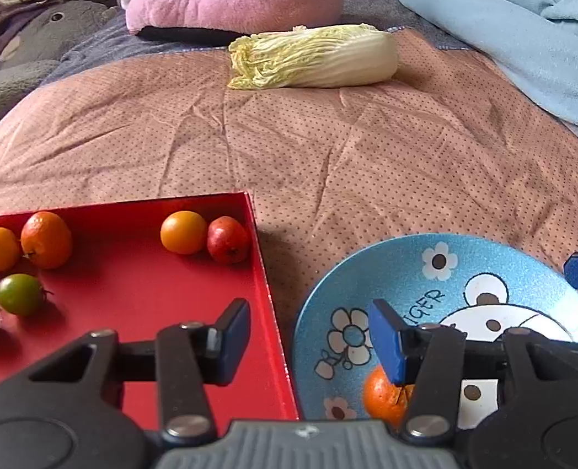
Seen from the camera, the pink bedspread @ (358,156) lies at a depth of 14.6 inches.
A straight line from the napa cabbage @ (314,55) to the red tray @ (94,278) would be 13.5 inches long.
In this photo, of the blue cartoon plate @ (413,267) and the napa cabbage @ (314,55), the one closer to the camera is the blue cartoon plate.
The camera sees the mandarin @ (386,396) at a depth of 7.3 inches.
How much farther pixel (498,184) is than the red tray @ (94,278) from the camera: 3.3 inches.
